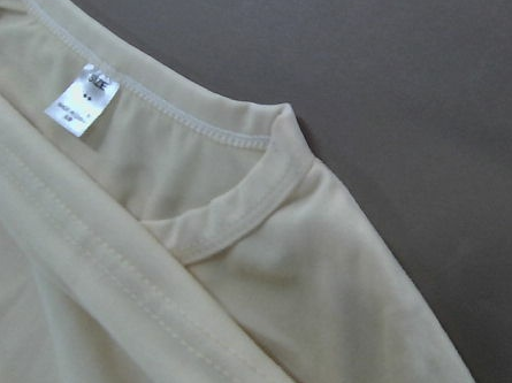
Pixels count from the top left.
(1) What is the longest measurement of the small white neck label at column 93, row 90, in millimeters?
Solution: Approx. 27 mm
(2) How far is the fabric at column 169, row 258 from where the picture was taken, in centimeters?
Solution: Approx. 18.3 cm
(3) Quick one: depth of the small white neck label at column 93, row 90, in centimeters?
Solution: Approx. 21.3 cm
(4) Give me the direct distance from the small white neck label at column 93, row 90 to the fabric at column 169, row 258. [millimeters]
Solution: Approx. 77 mm
